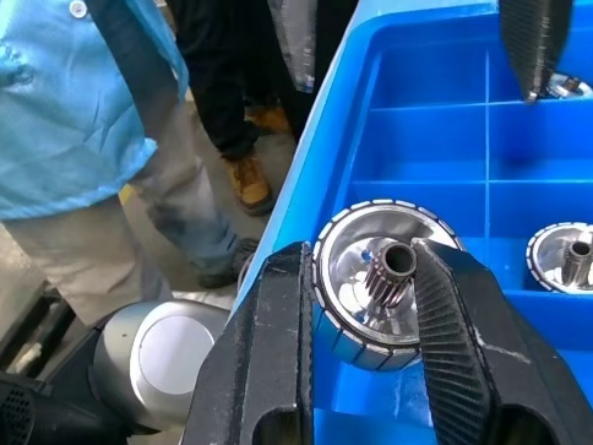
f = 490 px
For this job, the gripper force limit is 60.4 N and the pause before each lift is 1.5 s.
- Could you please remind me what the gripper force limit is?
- 60.4 N
- Estimate the distance between the camera and the surface at (x=197, y=248). Answer in a sentence.
- The camera is separated from the surface at (x=197, y=248) by 1007 millimetres.
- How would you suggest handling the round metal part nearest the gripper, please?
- Grip it gently and evenly, then lift it straight up so it doesn't knock against the compartment walls.
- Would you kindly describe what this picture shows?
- A black two-fingered gripper is positioned at a shiny round metal part with a splined hollow shaft in a blue divided tray, while people stand in the background.
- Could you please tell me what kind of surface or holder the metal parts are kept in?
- They are in a blue plastic tray divided into compartments.
